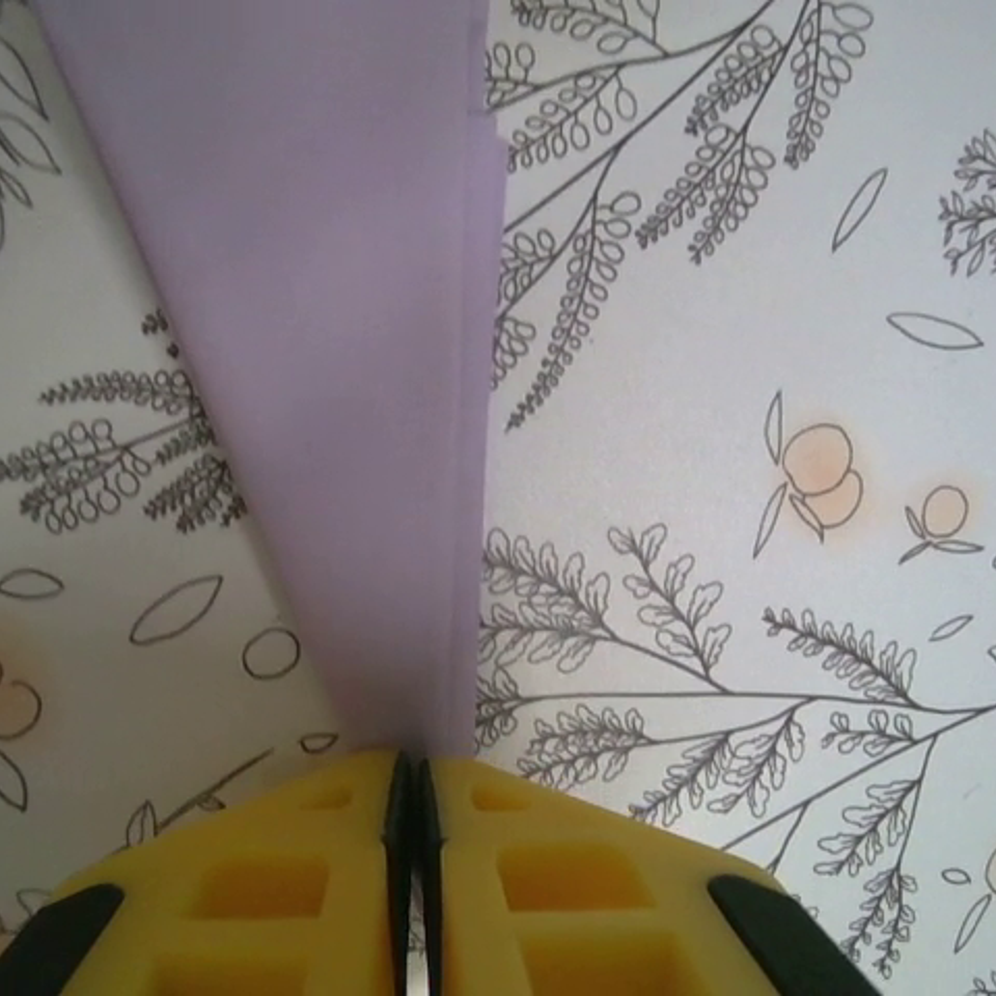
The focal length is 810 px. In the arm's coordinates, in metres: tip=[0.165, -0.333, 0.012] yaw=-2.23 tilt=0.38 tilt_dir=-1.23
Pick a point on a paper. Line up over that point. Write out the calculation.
Paper: at (335, 312)
Where the gripper would land: (414, 789)
Error right in the image ≈ -0.007 m
Error up in the image ≈ 0.055 m
Image right, in the arm's axes = (cos(yaw), sin(yaw)) = (cos(-2.23), sin(-2.23)) = (-0.612, -0.790)
Image up, in the arm's axes = (-sin(yaw), cos(yaw)) = (0.790, -0.612)
Move = error right × image right + error up × image up = -0.007 × (-0.612, -0.790) + 0.055 × (0.790, -0.612) = (0.048, -0.028) m
Goal = tip + move = (0.165, -0.333) + (0.048, -0.028) = (0.213, -0.361) m
Length of the move = √(0.048² + (-0.028)²) = 0.056 m
Lined up before moving (within 0.02 m)? 0.056 ≥ 0.02, so no
